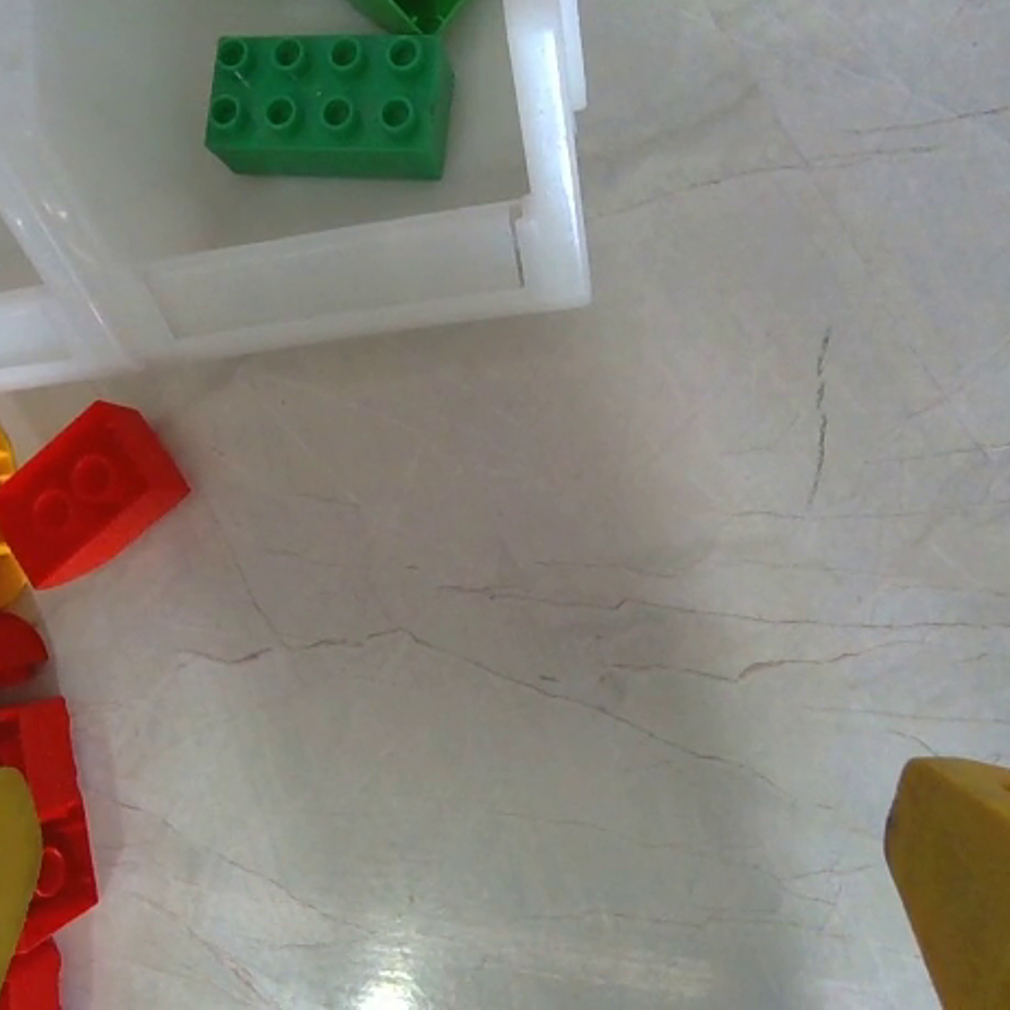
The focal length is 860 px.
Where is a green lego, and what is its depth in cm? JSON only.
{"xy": [357, 108], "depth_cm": 22.6}
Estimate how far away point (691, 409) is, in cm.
22.4
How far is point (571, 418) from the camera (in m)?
0.231
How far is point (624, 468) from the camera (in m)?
0.227
